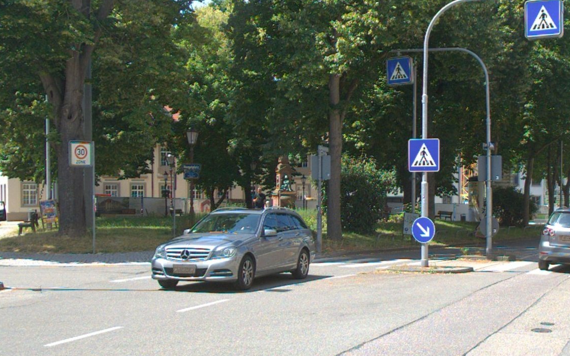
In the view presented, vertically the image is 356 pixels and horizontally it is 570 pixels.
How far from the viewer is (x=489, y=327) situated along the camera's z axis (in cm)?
1048

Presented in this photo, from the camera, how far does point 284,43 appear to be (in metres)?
28.8

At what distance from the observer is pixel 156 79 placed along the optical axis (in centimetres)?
2973

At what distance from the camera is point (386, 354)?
8.34 meters

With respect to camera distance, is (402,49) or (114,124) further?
(114,124)

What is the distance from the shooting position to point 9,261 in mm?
21619

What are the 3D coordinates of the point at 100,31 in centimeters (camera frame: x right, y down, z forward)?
(-572, -433, 2595)

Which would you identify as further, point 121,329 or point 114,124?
point 114,124

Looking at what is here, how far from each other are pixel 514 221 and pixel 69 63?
40170 millimetres

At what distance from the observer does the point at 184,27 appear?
25494mm

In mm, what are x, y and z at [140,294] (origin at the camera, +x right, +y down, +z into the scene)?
(-2393, 1848, 13652)

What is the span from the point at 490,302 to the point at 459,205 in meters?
62.3

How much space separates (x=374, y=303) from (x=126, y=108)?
19518mm

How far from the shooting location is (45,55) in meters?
24.3

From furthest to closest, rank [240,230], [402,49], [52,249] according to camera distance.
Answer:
[402,49] → [52,249] → [240,230]

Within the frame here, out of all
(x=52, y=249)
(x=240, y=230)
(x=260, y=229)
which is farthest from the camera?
(x=52, y=249)

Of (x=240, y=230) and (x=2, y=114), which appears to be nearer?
(x=240, y=230)

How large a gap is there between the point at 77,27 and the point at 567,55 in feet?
106

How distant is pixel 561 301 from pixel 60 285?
884 cm

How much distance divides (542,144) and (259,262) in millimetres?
43805

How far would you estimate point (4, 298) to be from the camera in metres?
12.9

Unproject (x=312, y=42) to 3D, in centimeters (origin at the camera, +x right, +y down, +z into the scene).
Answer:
(88, -404, 2563)

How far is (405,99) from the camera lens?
35.6 metres
